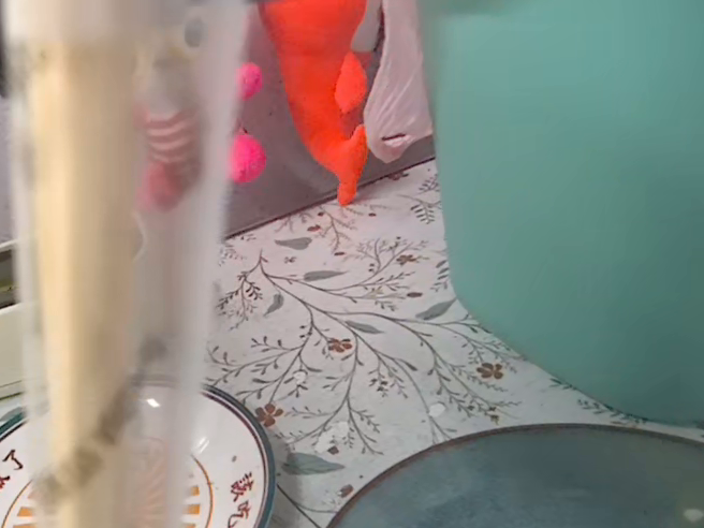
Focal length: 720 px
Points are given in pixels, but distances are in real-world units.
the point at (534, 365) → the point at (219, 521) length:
20.0 centimetres
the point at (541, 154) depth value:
38.4 centimetres
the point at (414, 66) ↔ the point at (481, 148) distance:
5.5 centimetres
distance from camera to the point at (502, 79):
38.4 centimetres
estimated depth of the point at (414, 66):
43.1 centimetres
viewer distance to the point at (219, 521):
36.5 centimetres
